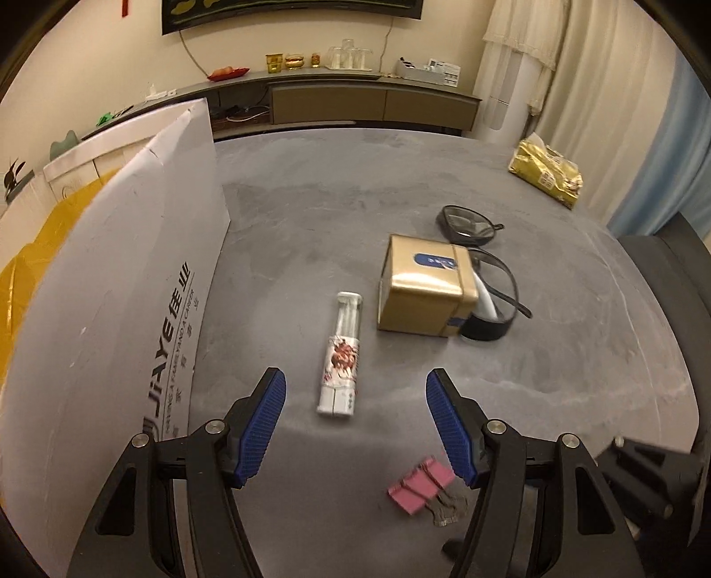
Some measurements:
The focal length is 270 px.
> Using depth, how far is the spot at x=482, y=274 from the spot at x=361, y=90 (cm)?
Measured in 3D, the distance from the spot at x=482, y=274 to the spot at x=361, y=90 is 132.9 cm.
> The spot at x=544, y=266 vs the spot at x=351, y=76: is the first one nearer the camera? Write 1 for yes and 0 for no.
1
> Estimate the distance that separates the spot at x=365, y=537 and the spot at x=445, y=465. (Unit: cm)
In the real scene, the spot at x=365, y=537 and the spot at x=445, y=465 are separated by 6.1 cm, point to point.
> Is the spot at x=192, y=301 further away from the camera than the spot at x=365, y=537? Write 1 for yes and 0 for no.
1
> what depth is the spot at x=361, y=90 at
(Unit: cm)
The depth at the spot at x=361, y=90 is 105.5 cm.
